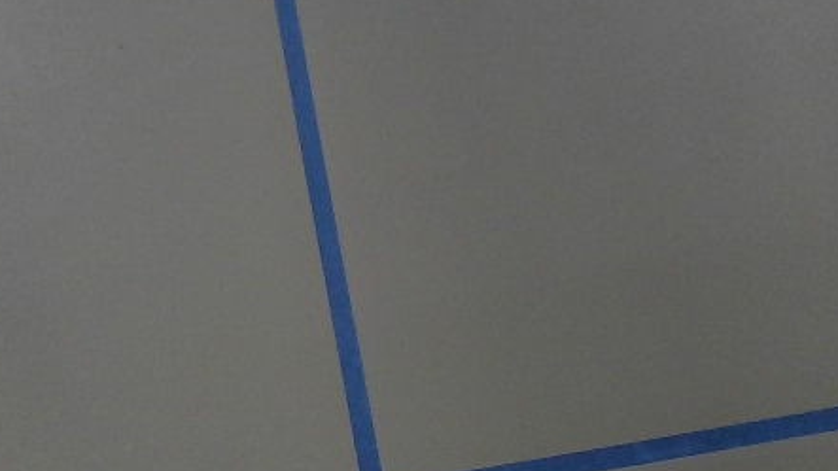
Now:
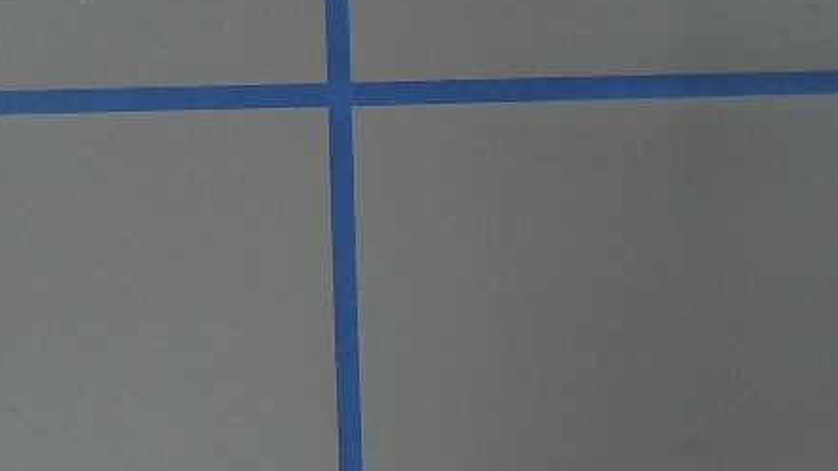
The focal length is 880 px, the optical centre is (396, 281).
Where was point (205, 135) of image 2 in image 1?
out of view
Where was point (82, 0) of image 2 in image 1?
[128, 445]
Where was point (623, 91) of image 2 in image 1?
[648, 455]
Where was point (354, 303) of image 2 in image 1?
out of view
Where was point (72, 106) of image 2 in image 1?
out of view
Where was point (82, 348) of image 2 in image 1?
out of view
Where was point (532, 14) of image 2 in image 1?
[546, 393]
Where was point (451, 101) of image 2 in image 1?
out of view
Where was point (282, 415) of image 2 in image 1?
out of view
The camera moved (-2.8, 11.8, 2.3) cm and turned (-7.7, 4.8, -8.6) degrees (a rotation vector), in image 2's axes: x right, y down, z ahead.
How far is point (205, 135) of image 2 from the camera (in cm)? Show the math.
Match in image 1: out of view, so can't triangulate
Depth by eye ≈ 37.1 cm
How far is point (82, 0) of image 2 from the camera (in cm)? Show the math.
Match in image 1: (128, 445)
Lens distortion: small
Without the rotation = (128, 445) rotated by (7.7, -4.8, 8.6) degrees = (36, 280)
Shift in y = 280 - 0 = 280 px
Pixels from centre = 280 - 281 = -1 px
Depth = (focal length × move down - pixels from centre × move ahead) / shift = (880 × 11.8 - (-1) × 2.3) / 280 = (10384 - (-2.3)) / 280 = 10386.3 / 280 = 37.1 cm
